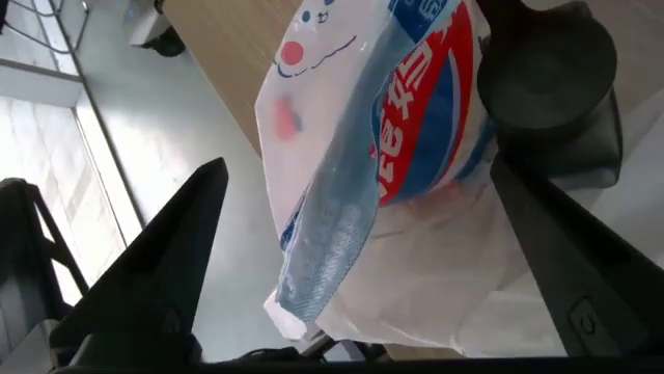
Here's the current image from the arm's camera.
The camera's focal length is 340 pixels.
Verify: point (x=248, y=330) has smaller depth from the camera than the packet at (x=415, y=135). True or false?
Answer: false
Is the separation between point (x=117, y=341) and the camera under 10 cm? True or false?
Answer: true
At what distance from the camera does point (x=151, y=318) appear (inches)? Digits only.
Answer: 2.8
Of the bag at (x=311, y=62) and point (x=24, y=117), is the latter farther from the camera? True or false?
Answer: true
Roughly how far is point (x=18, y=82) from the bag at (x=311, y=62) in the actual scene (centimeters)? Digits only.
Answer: 286.7
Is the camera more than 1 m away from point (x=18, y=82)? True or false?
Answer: true
